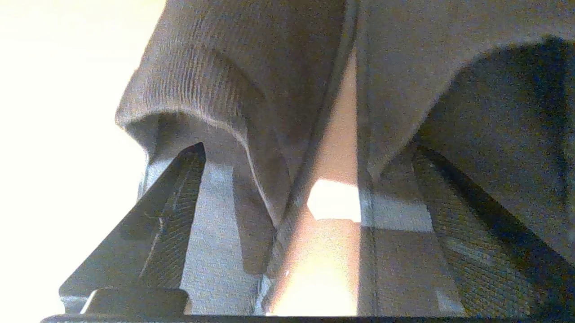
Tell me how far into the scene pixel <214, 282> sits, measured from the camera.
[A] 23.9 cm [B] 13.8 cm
[B] 13.8 cm
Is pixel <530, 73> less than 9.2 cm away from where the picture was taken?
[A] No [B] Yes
[A] No
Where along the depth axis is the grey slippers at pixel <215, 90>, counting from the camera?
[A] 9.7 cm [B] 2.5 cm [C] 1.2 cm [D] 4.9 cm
[A] 9.7 cm
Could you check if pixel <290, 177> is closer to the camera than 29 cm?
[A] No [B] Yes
[B] Yes
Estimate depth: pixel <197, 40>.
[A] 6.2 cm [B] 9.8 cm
[B] 9.8 cm
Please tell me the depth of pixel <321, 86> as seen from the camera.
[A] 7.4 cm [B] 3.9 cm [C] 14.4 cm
[C] 14.4 cm
